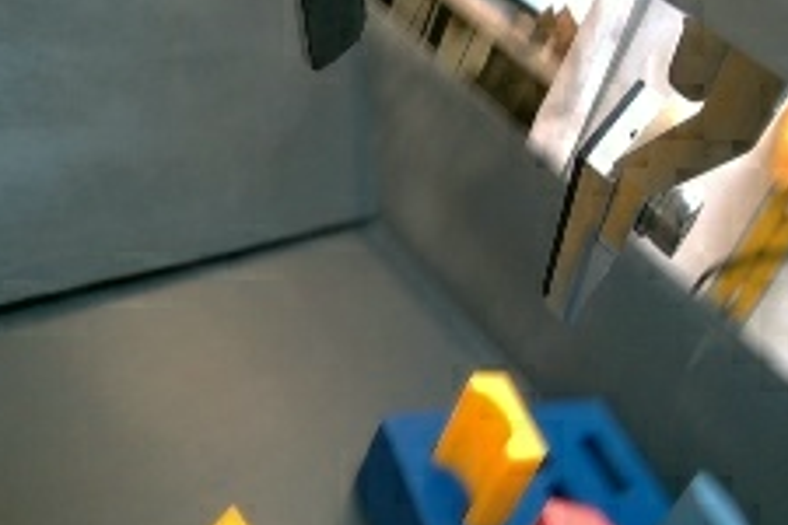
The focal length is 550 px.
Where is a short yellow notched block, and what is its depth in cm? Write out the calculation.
Location: (492, 439)
Endpoints: (446, 433), (531, 475)
Span in the image = sqrt((531 - 446)^2 + (475 - 433)^2) = 95 px
Physical span: about 5.6 cm
Depth = focal length * physical span / span in the image = 550 * 5.6 / 95 = 32.4 cm
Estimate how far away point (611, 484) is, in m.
0.432
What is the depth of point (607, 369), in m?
0.507
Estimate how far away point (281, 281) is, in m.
0.474
